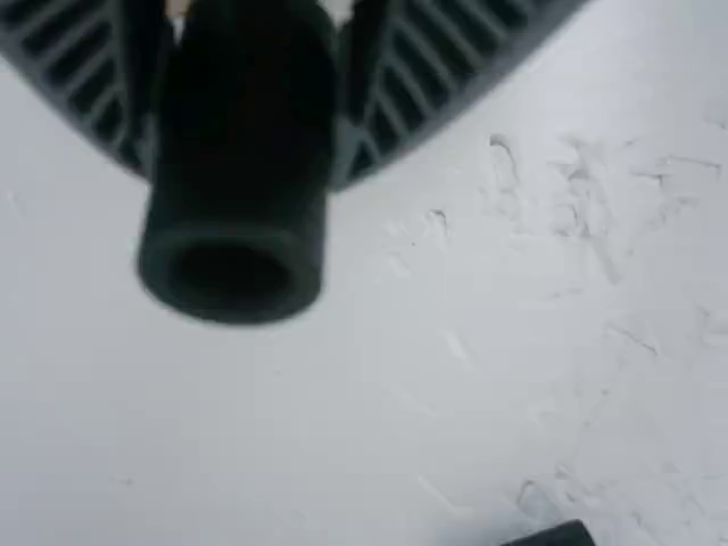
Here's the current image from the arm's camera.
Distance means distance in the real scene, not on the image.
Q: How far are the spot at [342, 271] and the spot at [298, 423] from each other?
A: ~2.9 in.
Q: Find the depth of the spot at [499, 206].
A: ~9.5 in.
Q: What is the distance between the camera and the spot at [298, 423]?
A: ~9.4 in.
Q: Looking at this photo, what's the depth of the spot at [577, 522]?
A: ~9.3 in.
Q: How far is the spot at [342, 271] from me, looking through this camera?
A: ~9.4 in.
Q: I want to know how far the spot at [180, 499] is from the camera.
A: ~9.3 in.
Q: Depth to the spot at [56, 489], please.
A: ~9.3 in.
